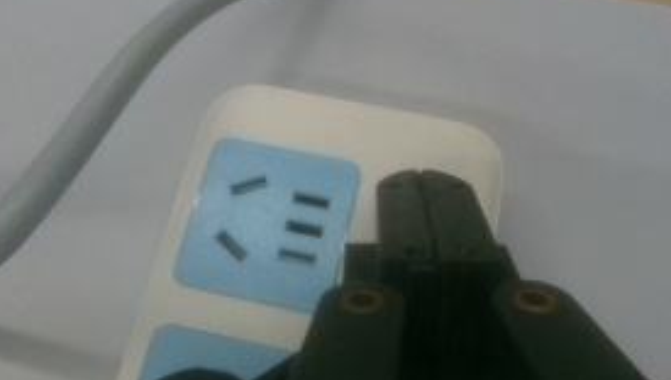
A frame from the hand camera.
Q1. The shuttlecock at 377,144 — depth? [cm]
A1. I can't answer that: there isn't a shuttlecock in the photo.

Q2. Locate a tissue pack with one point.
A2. This photo doesn't show any tissue pack.

Q3. Pixel 464,183 — depth? [cm]
A3. 10.1 centimetres

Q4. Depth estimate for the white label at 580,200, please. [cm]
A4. No white label in view, so I can't say.

Q5. Which has the larger distance to the camera, pixel 594,310 or pixel 25,164?
A5. pixel 25,164

Q6. Give me the range from the camera to the power strip at 259,132. [cm]
A6. 12.3 centimetres

